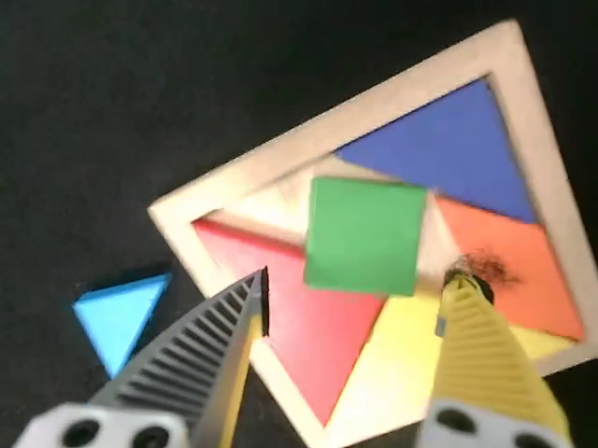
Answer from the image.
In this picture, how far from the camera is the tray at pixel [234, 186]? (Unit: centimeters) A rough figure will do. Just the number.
13
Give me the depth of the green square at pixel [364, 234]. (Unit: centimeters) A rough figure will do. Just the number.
13
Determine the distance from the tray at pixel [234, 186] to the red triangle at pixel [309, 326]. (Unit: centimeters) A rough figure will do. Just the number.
5
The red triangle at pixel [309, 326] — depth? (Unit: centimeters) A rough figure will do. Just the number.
15
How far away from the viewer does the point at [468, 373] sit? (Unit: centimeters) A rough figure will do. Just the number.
9
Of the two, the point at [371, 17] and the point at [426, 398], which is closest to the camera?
point at [371, 17]
